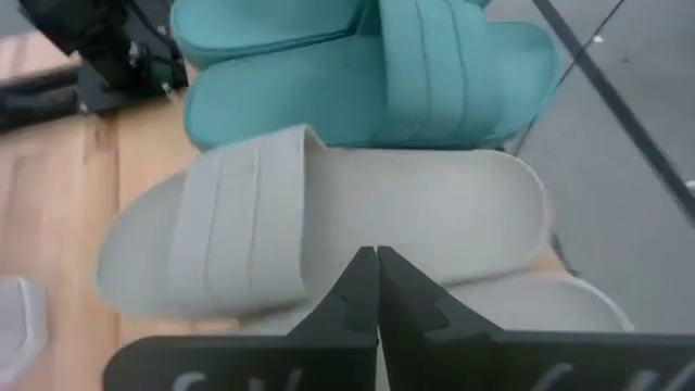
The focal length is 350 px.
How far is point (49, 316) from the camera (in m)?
0.369
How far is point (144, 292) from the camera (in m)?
0.193
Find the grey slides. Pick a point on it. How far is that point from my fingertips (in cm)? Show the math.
Where the fingertips would meet: pixel (379, 257), depth ≈ 10.9 cm
Grey slides: pixel (325, 227), depth ≈ 19.5 cm
Forward = object depth − fingertip depth = 19.5 − 10.9 = 8.6 cm
Right of the fingertips ≈ -2.2 cm
Down from the fingertips ≈ -0.2 cm
Distance = √(forward² + right² + down²) = √(8.6² + (-2.2)² + (-0.2)²) = 8.9 cm
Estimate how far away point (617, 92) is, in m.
1.425
